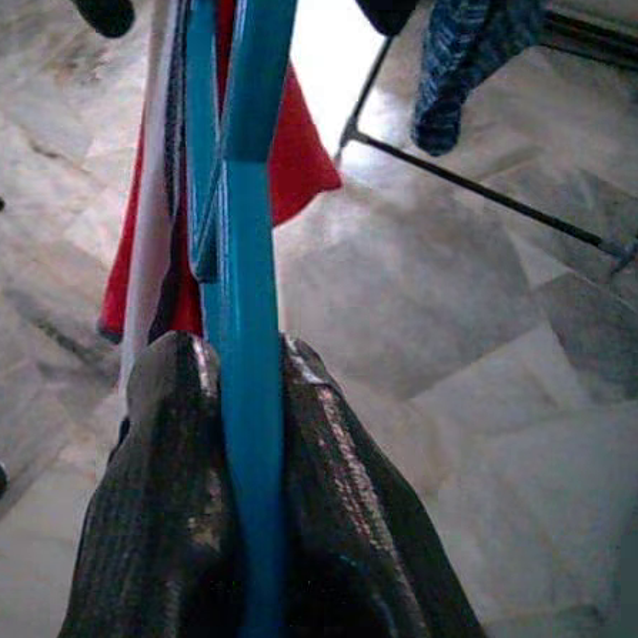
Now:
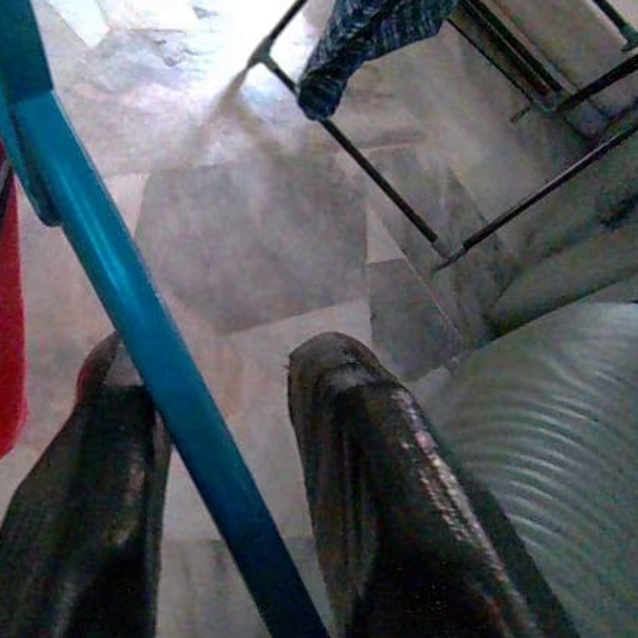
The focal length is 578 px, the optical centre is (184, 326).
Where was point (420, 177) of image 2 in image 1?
[555, 188]
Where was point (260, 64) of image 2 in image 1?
[352, 142]
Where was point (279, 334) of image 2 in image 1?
[465, 385]
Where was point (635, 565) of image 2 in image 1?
out of view
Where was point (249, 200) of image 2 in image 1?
[385, 263]
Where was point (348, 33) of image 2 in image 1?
[451, 66]
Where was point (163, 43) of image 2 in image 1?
hidden
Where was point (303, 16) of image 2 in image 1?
[376, 89]
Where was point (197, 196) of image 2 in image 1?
[334, 274]
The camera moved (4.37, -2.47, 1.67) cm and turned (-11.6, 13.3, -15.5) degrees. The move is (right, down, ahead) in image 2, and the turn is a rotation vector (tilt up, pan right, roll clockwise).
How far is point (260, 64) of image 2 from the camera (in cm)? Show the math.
In image 1: (352, 142)
Lens distortion: small
Corrected for the turn = (352, 142) rotated by (11.6, -13.3, 15.5) degrees = (282, 54)
Disparity in x = 282 - 260 = 22 px
Pixels from centre = 282 - 184 = 98 px
Depth = (focal length · move right - pixels from centre · move ahead) / disparity = (578 · 4.37 - 98 · 1.67) / 22 = (2525.86 - 163.66) / 22 = 2362.2 / 22 = 107.4 cm
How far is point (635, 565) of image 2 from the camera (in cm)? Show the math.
In image 1: out of view, so can't triangulate
Estimated depth ≈ 45.0 cm
